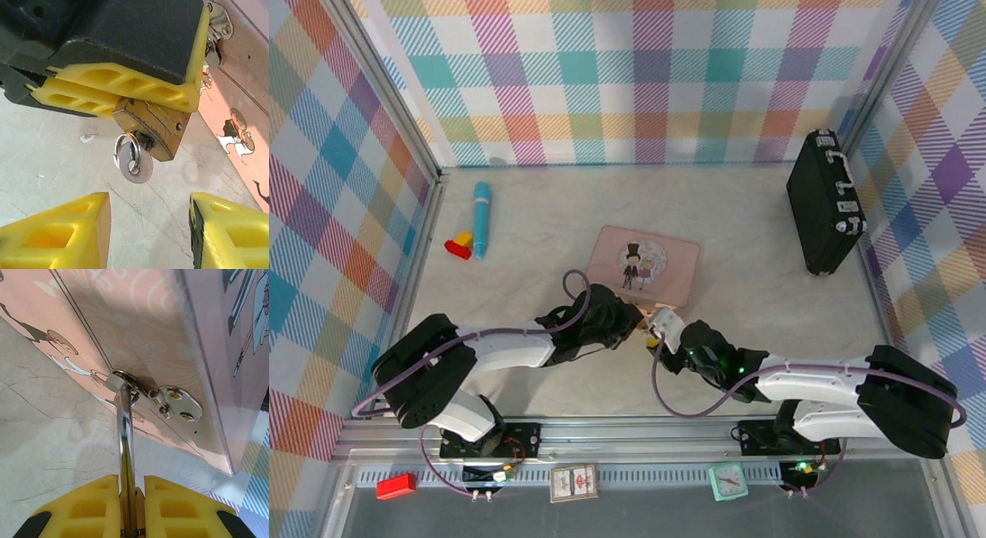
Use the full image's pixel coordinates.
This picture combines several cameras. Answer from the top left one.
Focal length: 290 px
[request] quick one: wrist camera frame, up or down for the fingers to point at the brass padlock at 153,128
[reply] Up
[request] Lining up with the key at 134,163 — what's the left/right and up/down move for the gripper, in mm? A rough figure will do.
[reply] Left: 6 millimeters / up: 1 millimeter
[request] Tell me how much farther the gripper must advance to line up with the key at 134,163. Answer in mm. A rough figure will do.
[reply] 21 millimeters
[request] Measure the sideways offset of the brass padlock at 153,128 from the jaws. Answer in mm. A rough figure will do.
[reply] Right: 1 millimeter
